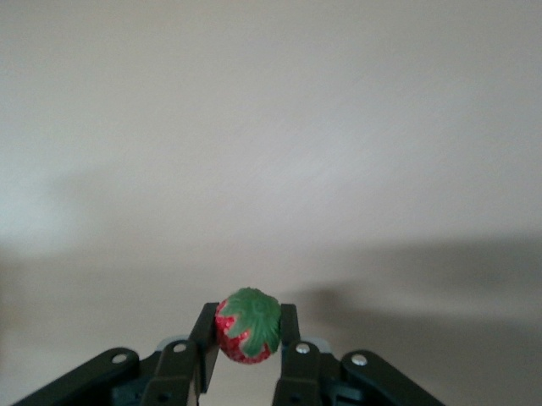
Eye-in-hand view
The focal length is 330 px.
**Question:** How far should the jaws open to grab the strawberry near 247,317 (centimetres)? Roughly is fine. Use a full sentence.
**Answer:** The real width of the strawberry near 247,317 is roughly 3 cm.

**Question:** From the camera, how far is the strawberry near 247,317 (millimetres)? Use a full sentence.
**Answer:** The range from the camera to the strawberry near 247,317 is 135 mm.

